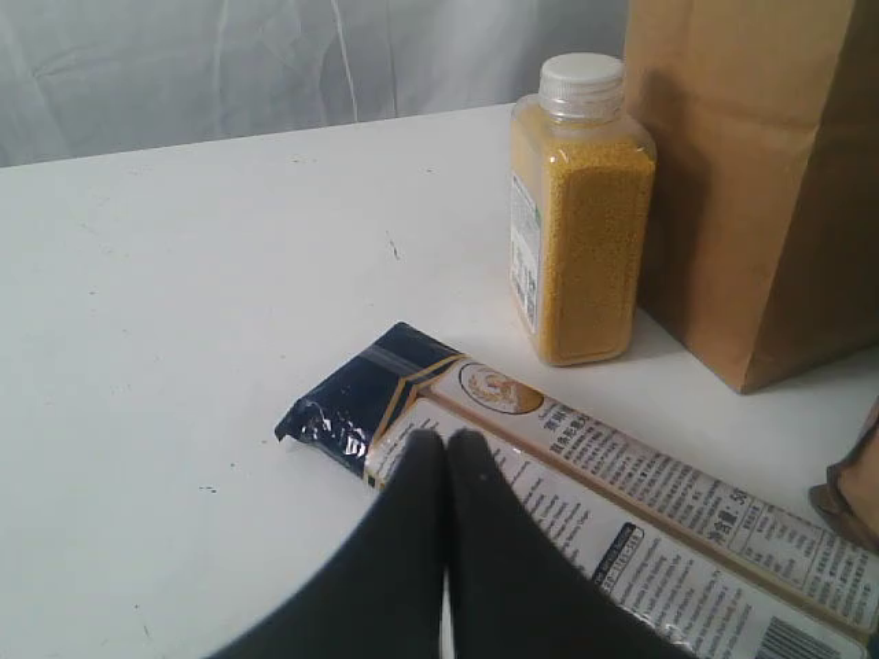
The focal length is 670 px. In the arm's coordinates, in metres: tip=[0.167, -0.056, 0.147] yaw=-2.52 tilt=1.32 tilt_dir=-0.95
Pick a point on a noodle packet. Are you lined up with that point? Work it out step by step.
Noodle packet: at (618, 481)
Where the gripper would land, going straight down: below the picture
Error right in the picture ≈ 0.071 m
Error up in the picture ≈ 0.106 m
Picture right, in the arm's axes = (cos(yaw), sin(yaw)) = (cos(-2.52), sin(-2.52)) = (-0.813, -0.582)
Picture up, in the arm's axes = (-sin(yaw), cos(yaw)) = (0.582, -0.813)
Move = error right · picture right + error up · picture up = 0.071 · (-0.813, -0.582) + 0.106 · (0.582, -0.813) = (0.004, -0.127) m
Target = tip + move = (0.167, -0.056) + (0.004, -0.127) = (0.171, -0.183) m
Length of the move = √(0.004² + (-0.127)²) = 0.127 m
Lined up (within 0.02 m)? 0.127 ≥ 0.02, so no
